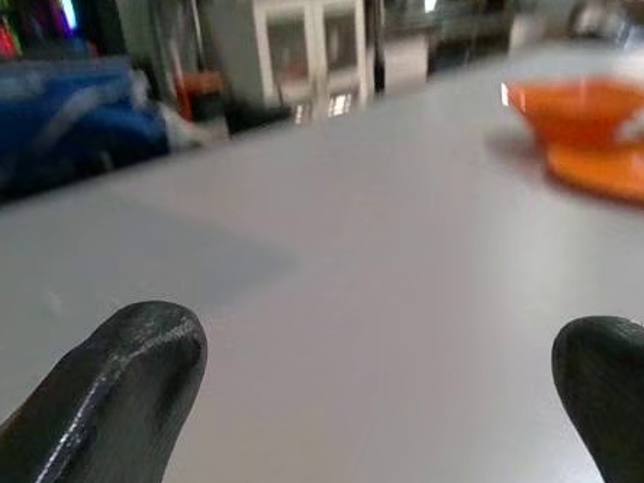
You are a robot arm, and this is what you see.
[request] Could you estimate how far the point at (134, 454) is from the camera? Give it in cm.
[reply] Roughly 7.5 centimeters.
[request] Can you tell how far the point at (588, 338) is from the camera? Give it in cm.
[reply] Roughly 9.1 centimeters.
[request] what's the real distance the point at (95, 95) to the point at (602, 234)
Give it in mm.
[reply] Roughly 644 millimeters.
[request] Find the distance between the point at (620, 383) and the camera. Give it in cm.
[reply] Roughly 8.3 centimeters.
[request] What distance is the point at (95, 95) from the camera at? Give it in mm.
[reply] Roughly 793 millimeters.
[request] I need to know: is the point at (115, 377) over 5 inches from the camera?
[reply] No.
